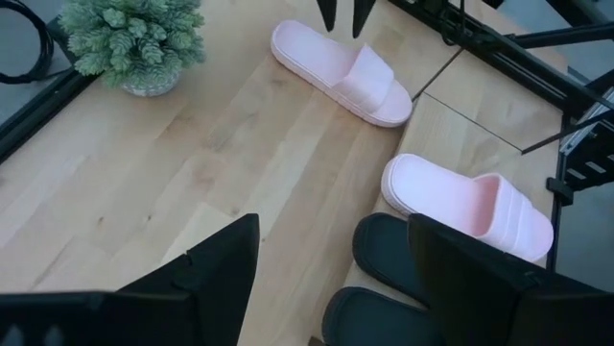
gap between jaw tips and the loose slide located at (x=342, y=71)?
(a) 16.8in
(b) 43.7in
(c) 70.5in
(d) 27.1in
a
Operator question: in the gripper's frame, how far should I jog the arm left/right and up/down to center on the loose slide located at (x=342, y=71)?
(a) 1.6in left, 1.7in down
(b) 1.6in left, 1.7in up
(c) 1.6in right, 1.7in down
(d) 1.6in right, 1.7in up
d
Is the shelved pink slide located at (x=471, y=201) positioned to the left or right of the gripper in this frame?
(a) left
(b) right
b
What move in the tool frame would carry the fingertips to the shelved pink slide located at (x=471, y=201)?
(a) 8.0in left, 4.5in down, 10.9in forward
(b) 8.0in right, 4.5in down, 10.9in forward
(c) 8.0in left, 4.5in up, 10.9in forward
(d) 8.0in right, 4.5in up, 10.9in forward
b
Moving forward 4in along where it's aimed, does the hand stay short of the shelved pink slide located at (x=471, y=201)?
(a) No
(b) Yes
b
